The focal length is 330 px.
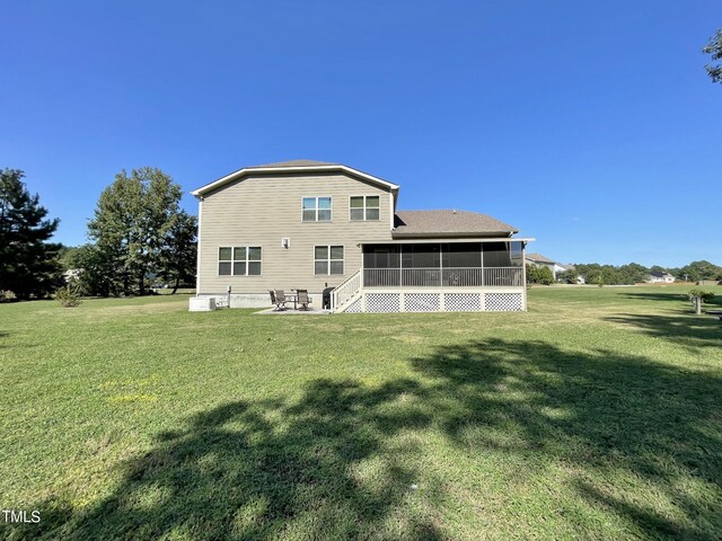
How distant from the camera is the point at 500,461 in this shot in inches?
94.3

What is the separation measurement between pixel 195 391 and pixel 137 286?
33.2 m

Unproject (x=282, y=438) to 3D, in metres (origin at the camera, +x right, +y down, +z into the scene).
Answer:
(-0.66, 1.41, 2.75)

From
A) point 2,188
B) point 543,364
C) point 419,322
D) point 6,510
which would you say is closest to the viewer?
point 6,510

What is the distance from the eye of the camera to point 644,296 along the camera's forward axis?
2247 centimetres

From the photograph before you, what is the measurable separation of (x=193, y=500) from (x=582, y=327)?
9620 mm

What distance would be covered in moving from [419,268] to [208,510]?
12.7 meters

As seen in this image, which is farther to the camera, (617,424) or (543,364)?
(543,364)

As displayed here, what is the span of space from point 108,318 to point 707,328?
17.7 meters

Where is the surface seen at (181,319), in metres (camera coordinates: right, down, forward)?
(-5.90, 1.61, 10.76)

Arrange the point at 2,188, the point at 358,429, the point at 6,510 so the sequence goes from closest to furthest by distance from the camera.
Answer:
the point at 6,510 < the point at 358,429 < the point at 2,188

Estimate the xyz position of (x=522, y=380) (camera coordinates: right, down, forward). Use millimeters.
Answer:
(2143, 1456, 4340)

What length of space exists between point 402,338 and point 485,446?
4.76m

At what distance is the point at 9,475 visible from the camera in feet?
7.31

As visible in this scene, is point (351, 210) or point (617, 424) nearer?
point (617, 424)

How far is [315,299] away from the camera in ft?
52.1

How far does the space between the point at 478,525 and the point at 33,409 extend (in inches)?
169

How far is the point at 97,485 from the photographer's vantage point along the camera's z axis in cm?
214

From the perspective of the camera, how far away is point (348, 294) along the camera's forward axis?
1407 centimetres

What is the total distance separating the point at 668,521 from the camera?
1.81m

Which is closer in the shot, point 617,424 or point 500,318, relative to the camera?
point 617,424

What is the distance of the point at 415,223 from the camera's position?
17062 mm

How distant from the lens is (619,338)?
23.2 feet
